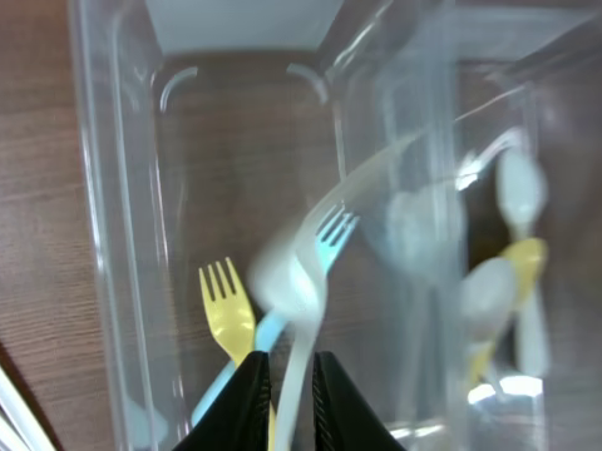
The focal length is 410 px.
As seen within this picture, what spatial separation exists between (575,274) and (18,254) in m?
0.363

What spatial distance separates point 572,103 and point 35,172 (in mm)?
351

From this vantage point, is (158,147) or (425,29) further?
(425,29)

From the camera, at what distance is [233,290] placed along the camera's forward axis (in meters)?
0.243

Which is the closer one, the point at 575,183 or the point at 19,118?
the point at 19,118

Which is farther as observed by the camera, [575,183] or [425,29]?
[575,183]

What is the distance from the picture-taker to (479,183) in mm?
276

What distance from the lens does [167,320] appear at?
0.241 m

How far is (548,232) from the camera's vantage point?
28.7cm

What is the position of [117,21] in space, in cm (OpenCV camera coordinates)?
(-10.6, -11.7, 23.1)

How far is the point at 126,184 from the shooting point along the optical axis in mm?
234

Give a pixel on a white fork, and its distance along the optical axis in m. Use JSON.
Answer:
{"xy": [301, 271], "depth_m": 0.251}

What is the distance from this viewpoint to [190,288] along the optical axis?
243 mm

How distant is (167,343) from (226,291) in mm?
48

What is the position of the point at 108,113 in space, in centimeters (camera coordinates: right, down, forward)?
(-11.1, -6.4, 23.1)

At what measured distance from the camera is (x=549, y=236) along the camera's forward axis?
28.7cm

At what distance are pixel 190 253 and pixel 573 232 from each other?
0.266 meters

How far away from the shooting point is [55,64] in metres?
0.225
